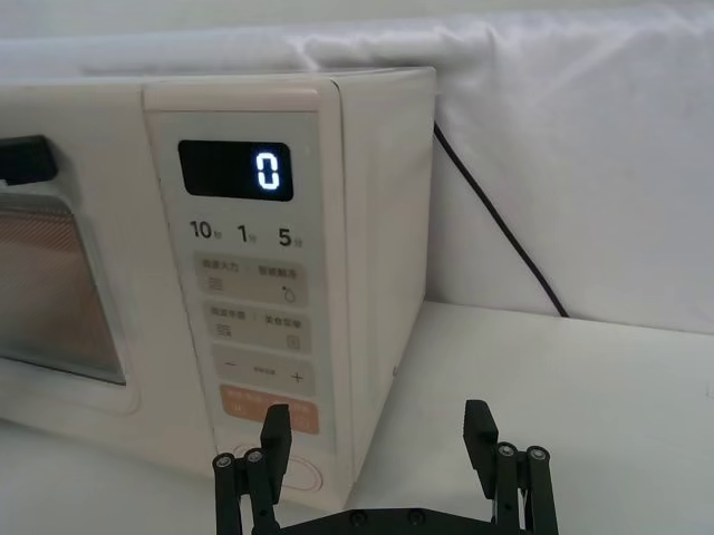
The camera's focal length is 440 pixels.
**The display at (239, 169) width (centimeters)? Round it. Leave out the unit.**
2

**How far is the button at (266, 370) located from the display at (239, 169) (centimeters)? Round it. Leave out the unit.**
10

